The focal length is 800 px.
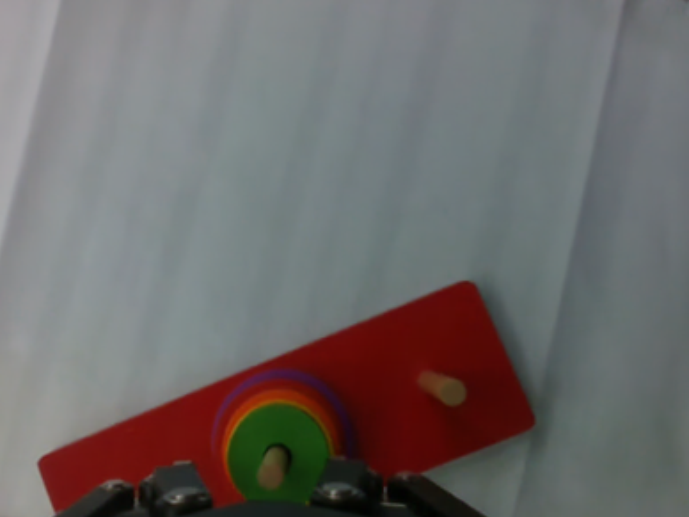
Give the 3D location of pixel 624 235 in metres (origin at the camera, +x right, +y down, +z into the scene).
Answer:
(0.107, -0.009, 0.319)

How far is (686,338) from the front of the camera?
1.041 ft

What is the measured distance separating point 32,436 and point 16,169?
4.18 inches

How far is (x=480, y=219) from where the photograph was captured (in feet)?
1.044

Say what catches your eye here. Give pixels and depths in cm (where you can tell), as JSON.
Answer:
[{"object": "red base board", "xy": [146, 455]}, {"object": "green Hanoi block", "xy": [274, 446], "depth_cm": 26.2}, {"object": "bare peg", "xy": [443, 389], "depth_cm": 24.2}]

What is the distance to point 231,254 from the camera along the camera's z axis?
31.5 cm

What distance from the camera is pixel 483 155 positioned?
0.320 m

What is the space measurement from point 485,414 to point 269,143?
5.23 inches

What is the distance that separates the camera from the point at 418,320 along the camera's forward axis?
0.994 ft

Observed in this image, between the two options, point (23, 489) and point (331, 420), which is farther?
point (23, 489)

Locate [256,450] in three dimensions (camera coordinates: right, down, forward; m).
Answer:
(-0.029, 0.064, 0.267)

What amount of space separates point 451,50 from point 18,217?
185 millimetres

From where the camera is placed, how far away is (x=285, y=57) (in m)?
0.321

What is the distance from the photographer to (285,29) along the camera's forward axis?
1.055 feet

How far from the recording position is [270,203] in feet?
1.038

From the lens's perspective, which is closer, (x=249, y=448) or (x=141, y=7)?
(x=249, y=448)

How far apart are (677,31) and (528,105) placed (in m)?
0.064
